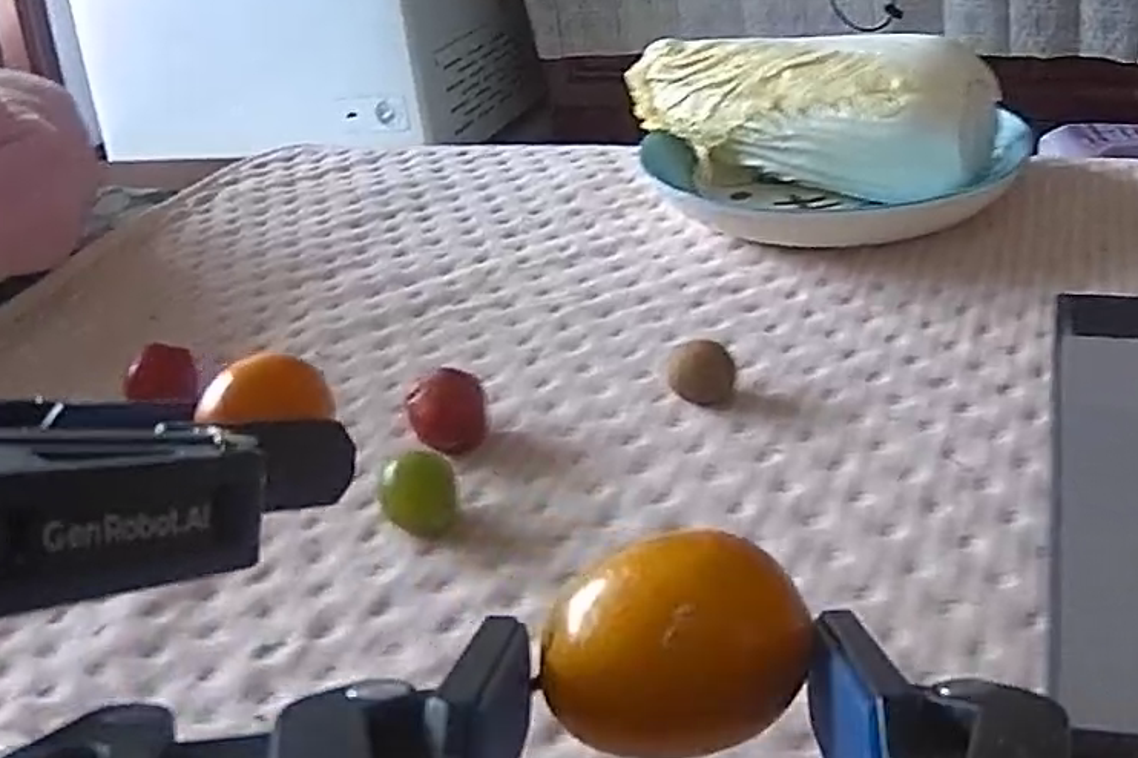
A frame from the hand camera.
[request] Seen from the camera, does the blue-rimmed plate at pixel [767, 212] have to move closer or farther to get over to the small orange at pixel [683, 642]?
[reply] closer
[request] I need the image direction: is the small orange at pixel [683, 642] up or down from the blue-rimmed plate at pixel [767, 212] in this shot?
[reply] down
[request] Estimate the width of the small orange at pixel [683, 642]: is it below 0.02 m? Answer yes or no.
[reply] no
